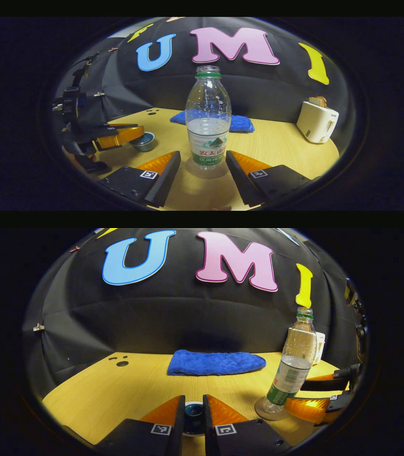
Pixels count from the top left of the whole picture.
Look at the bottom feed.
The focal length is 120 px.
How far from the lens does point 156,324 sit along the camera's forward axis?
16.15 inches

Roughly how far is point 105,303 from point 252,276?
616 mm

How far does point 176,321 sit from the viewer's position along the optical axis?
0.412 meters

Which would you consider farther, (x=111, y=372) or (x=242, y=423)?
(x=111, y=372)

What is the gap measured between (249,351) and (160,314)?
0.433 m

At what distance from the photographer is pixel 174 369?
0.337 metres

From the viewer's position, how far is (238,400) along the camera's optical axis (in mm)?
219

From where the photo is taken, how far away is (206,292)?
0.372m

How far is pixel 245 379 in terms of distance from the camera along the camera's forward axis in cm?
30.9

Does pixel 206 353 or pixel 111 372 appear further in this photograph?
pixel 206 353

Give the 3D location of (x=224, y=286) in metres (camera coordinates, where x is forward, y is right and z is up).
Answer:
(0.365, 0.085, 0.227)

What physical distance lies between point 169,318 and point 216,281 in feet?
0.772

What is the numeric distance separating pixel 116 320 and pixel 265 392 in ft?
1.990

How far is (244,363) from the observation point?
37.3 cm

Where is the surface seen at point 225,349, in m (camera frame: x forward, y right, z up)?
(0.486, 0.103, -0.037)

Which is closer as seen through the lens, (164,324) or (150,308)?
(150,308)

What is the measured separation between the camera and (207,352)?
486mm
